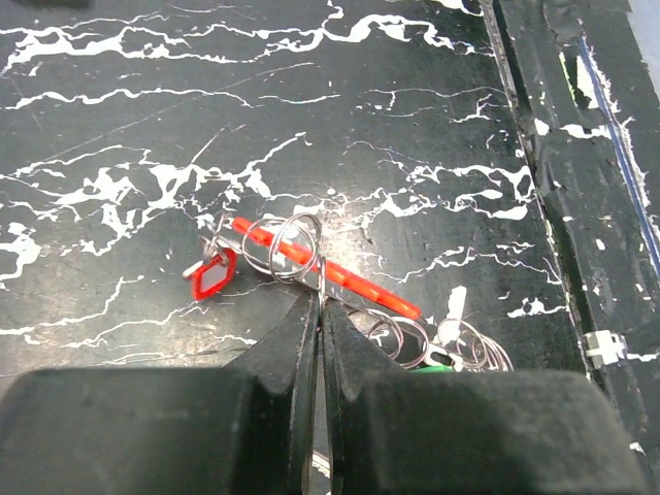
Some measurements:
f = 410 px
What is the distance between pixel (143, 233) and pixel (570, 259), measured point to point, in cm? 27.2 cm
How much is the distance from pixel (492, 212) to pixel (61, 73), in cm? 28.3 cm
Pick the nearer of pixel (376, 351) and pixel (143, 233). Pixel (376, 351) is nearer the lens.
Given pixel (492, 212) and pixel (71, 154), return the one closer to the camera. It's pixel (71, 154).
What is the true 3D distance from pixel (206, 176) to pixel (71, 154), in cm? Straight line: 7.6 cm.
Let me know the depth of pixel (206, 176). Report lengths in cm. 23.9 cm or so.
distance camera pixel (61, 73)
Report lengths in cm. 24.1 cm.
